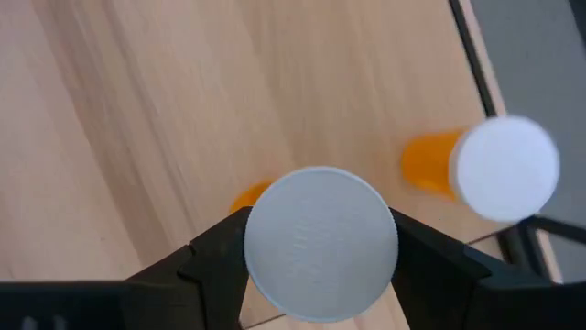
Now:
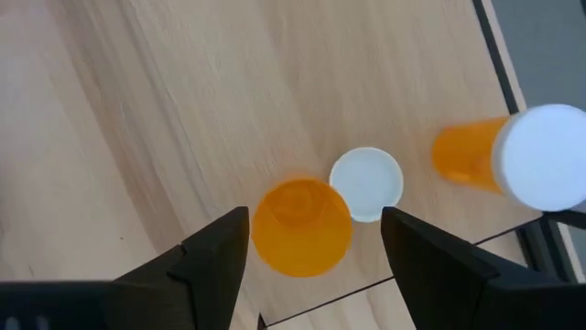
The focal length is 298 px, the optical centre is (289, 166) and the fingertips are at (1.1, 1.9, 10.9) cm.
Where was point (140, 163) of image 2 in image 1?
[123, 166]
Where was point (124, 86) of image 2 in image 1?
[108, 87]
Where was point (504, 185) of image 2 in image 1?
[461, 197]
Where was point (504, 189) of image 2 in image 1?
[460, 200]
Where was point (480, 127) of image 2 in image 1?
[444, 138]
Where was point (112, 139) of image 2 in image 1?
[95, 141]
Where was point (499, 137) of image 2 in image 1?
[455, 150]
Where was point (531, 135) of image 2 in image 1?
[486, 147]
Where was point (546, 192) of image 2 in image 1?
[503, 202]
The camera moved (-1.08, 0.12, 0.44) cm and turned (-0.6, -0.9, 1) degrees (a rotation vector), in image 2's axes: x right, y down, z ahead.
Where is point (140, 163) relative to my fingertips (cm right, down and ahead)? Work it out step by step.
Match in image 1: (123, 166)
Lens distortion: small
With the camera's turn undone = (123, 166) rotated by (0.6, 0.9, -1) degrees = (129, 166)
Parallax in x = 129 - 140 = -11 px
Pixels from centre = 129 - 289 = -160 px
Depth = (focal length × move right - pixels from centre × move ahead) / parallax = (298 × (-1.08) - (-160) × 0.44) / (-11) = (-321.84 - (-70.4)) / (-11) = -251.44 / (-11) = 22.9 cm
Right of the camera = (x - centre x) × depth / focal length = (140 - 289) × 22.9 / 298 = -11.4 cm
Down from the camera = (y - centre y) × depth / focal length = (163 - 166) × 22.9 / 298 = -0.2 cm
From the fingertips = (right, down, depth) - fingertips = (-11.4, -0.2, 22.9) - (1.1, 1.9, 10.9) = (-12.5, -2.1, 12.0) cm
Is that point where the fingertips would close? no
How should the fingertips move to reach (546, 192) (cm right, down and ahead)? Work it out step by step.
Match in image 1: (503, 202)
Lens distortion: small
With the camera's turn undone = (503, 202) rotated by (0.6, 0.9, -1) degrees = (511, 195)
Parallax in x = 511 - 546 = -35 px
Pixels from centre = 511 - 289 = 222 px
Depth = (focal length × move right - pixels from centre × move ahead) / parallax = (298 × (-1.08) - 222 × 0.44) / (-35) = (-321.84 - 97.68) / (-35) = -419.52 / (-35) = 12.0 cm
Right of the camera ≈ 10.5 cm
Down from the camera ≈ 1.1 cm
From the fingertips = (right, down, depth) - fingertips = (10.5, 1.1, 12.0) - (1.1, 1.9, 10.9) = (9.4, -0.8, 1.1) cm
Is that point where the fingertips would close? no
